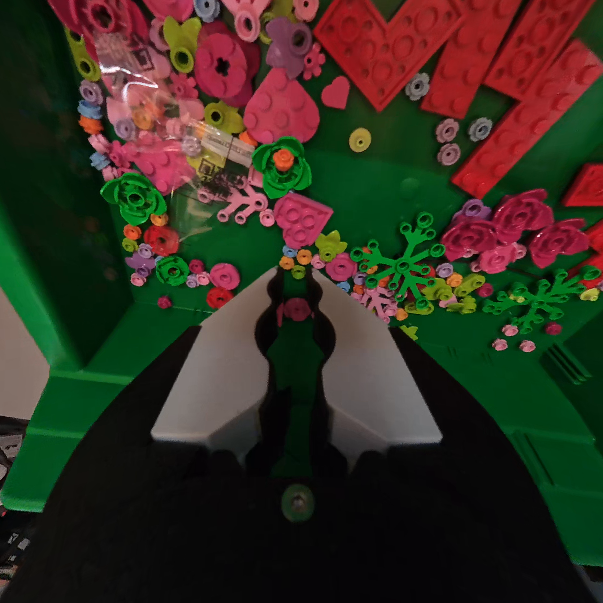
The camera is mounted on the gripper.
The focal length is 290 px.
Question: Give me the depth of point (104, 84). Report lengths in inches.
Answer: 3.9 inches

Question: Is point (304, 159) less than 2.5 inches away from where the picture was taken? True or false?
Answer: false

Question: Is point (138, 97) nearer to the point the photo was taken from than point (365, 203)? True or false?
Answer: true

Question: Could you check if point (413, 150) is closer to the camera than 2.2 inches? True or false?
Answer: false

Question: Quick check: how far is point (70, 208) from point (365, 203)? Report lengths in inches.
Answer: 4.7 inches

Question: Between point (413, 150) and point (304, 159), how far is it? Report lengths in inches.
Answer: 1.7 inches

